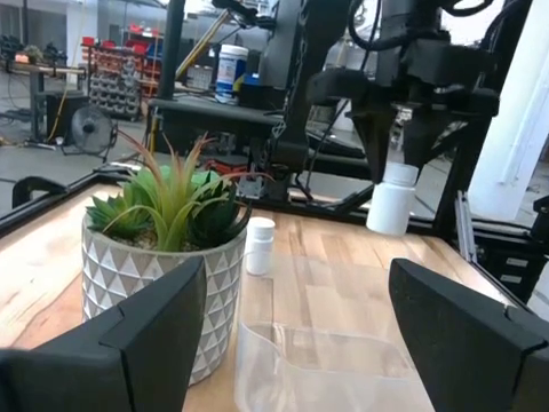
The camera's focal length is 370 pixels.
[request] Tell me the distance from the camera to point 376,251. Answer in centimetres. Reply in plain English.
[reply] 68.3 centimetres.
[request] quick check: point 403,181 or point 143,298 closer to cam? Reply in plain English.
[reply] The closer one is point 143,298.
[request] If I'm looking through this camera, how far away is point 533,62, in centimetres? Reply in plain English.
[reply] It's 321.8 centimetres away.
[request] is point 31,56 further away than 600 centimetres from cam
Reply YES or NO.
[reply] NO
